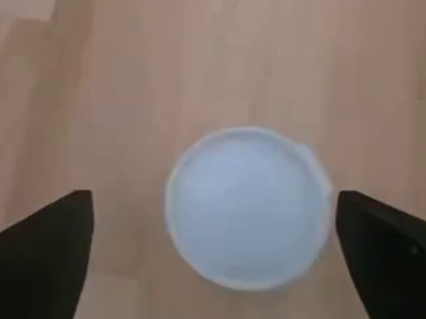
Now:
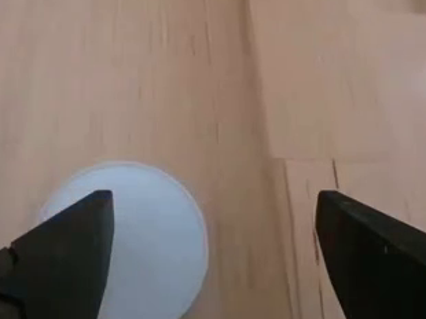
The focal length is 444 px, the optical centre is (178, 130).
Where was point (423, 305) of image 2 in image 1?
on the gripper
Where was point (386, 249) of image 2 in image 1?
on the gripper
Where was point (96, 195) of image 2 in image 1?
on the gripper
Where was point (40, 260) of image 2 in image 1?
on the gripper
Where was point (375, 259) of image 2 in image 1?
on the gripper
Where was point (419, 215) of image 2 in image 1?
out of view
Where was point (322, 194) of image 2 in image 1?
on the gripper
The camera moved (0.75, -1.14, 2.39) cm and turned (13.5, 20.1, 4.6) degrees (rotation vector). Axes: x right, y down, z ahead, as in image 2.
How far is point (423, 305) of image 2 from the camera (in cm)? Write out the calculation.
Same point in image 1: it moves with the camera, so can't triangulate
Depth ≈ 6.7 cm
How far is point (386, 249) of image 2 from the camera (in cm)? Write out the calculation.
Same point in image 1: it moves with the camera, so can't triangulate
Depth ≈ 7.6 cm
